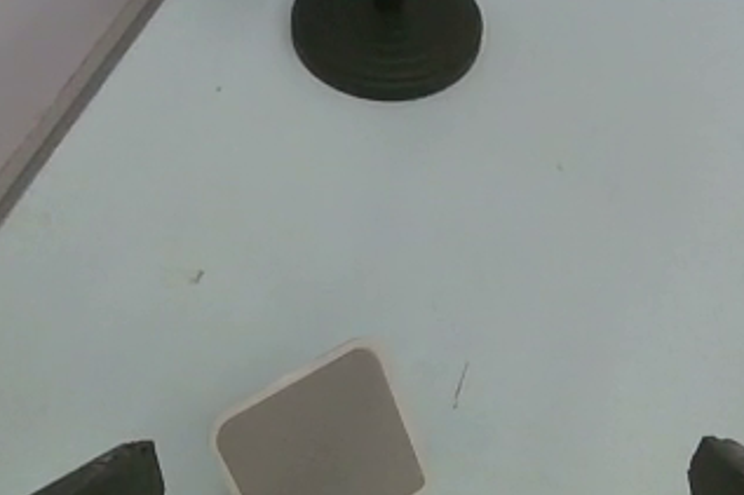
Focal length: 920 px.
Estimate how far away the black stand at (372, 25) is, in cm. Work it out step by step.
Real size: about 11.1 cm
Endpoints: (292, 25), (482, 25)
Apparent size = 482 - 292 = 190 px
Depth = focal length * real size / apparent size = 920 * 11.1 / 190 = 53.7 cm
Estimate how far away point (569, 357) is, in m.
0.45
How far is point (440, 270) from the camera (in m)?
0.47
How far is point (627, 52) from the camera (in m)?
0.56
